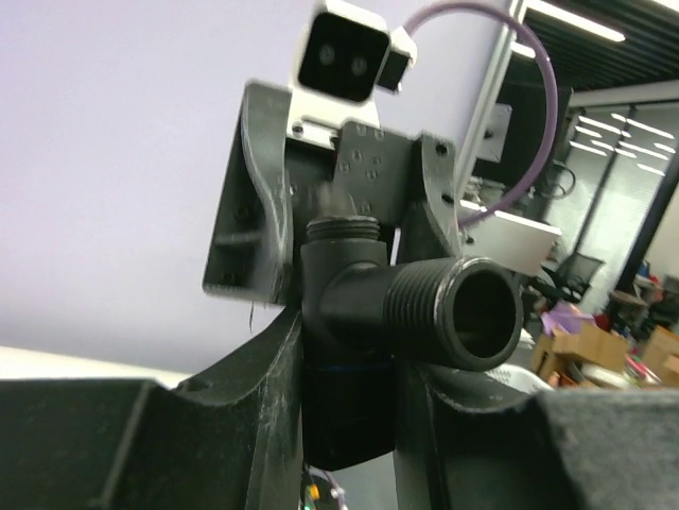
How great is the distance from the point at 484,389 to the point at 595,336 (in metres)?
3.577

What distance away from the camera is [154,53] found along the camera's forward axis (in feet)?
2.167

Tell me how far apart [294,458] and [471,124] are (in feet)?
2.554

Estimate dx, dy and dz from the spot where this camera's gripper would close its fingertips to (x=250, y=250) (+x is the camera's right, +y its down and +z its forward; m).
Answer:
(-0.042, -0.022, 0.033)

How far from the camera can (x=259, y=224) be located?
185 millimetres

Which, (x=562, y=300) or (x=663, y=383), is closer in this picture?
(x=663, y=383)

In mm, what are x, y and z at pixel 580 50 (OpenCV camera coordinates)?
(2076, -1803, 3606)

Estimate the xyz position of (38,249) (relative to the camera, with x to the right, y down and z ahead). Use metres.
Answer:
(-0.534, -0.011, 0.714)

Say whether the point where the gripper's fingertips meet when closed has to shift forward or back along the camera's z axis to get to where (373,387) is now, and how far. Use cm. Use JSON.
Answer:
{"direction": "back", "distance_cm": 3.5}

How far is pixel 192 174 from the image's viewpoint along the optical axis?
72.1 centimetres

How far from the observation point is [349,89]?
0.232 metres

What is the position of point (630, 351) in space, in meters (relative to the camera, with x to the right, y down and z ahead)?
(2.543, 0.848, 3.647)

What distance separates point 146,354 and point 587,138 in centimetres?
507.8

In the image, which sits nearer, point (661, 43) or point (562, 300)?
point (661, 43)

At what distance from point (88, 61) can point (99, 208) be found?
23.6 centimetres

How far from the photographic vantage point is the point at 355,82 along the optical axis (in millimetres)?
230

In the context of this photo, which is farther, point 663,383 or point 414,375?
point 663,383

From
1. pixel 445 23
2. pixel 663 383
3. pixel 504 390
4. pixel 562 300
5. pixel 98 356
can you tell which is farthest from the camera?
pixel 562 300

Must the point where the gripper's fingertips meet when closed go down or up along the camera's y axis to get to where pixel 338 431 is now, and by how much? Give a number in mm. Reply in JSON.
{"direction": "down", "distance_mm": 29}

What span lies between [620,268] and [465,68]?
14.393 feet

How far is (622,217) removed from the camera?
4.274m

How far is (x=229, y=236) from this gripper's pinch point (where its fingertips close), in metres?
0.069

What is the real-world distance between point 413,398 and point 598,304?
5067mm

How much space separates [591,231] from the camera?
4.494 m

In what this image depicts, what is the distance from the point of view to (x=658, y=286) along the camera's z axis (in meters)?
4.037

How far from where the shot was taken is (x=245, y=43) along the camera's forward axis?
26.64 inches

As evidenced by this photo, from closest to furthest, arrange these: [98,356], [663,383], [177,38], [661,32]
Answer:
[177,38] < [98,356] < [663,383] < [661,32]
